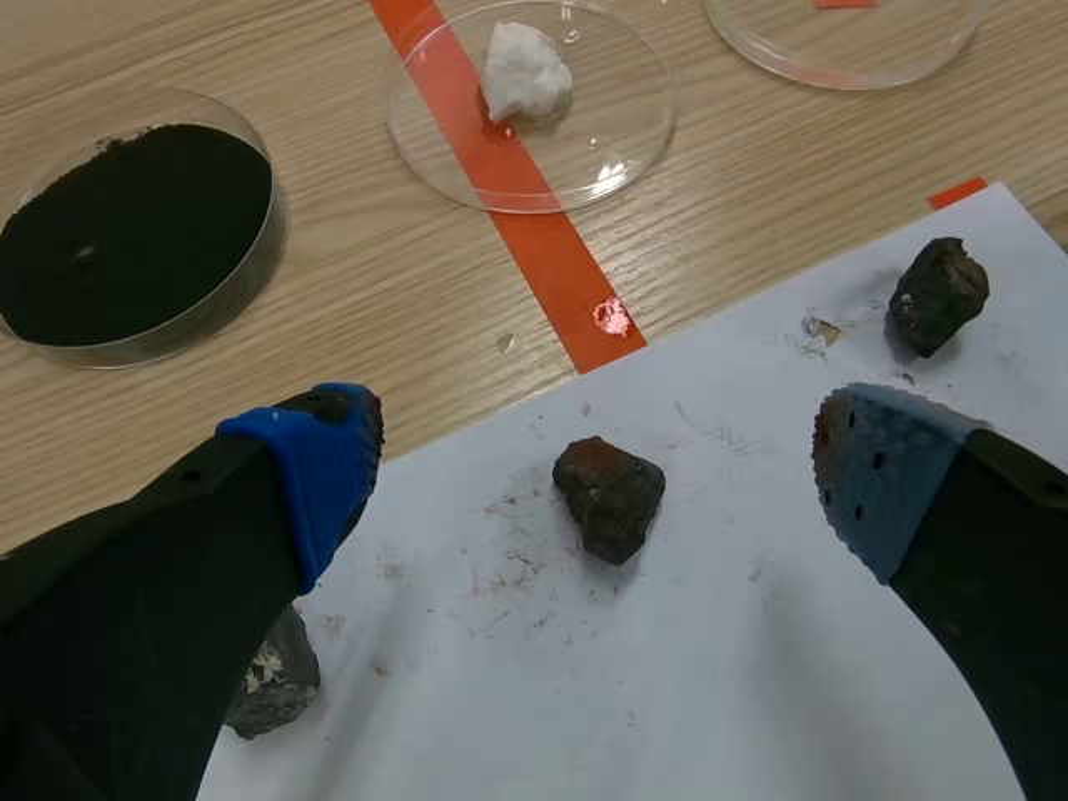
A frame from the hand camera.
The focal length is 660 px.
the dark brown rock at pixel (609, 496) broader than 1.6 inches
Write 1 for yes and 0 for no.
=> 0
How far does the camera sit from the dark brown rock at pixel (609, 496) in inches? Number only.
=> 5.5
